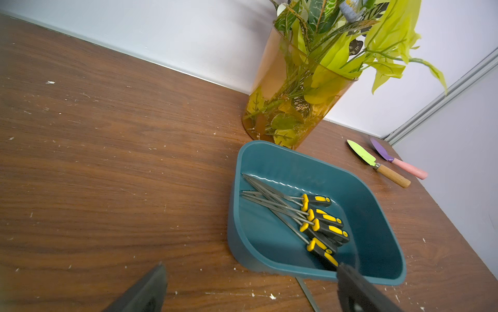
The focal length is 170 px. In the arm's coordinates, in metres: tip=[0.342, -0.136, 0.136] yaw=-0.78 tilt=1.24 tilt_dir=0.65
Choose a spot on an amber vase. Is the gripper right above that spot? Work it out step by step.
Amber vase: pixel (291, 88)
Where the gripper would land: (202, 301)
Offset right in the picture ≈ 0.074 m
Offset up in the picture ≈ 0.261 m
Picture right, in the arm's axes = (cos(yaw), sin(yaw)) = (cos(-0.78), sin(-0.78)) = (0.711, -0.703)
Picture up, in the arm's axes = (-sin(yaw), cos(yaw)) = (0.703, 0.711)
Move = offset right × picture right + offset up × picture up = 0.074 × (0.711, -0.703) + 0.261 × (0.703, 0.711) = (0.236, 0.134) m
Target = tip + move = (0.342, -0.136) + (0.236, 0.134) = (0.578, -0.002) m
Length of the move = √(0.236² + 0.134²) = 0.271 m
Lined up (within 0.02 m)? 0.271 ≥ 0.02, so no
